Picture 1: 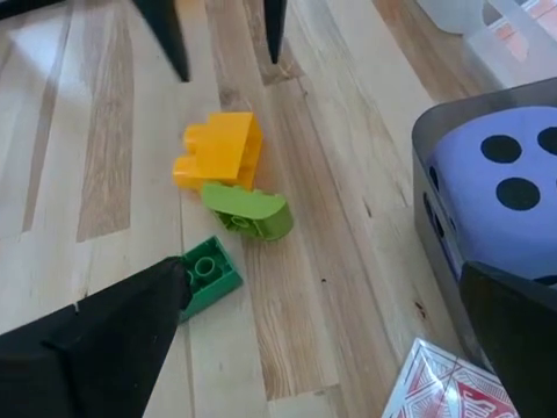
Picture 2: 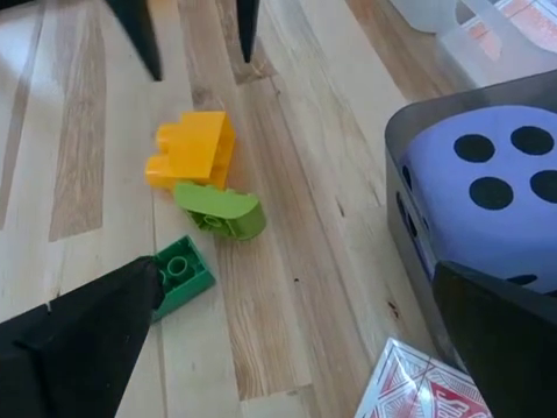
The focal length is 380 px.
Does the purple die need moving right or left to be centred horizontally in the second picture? left
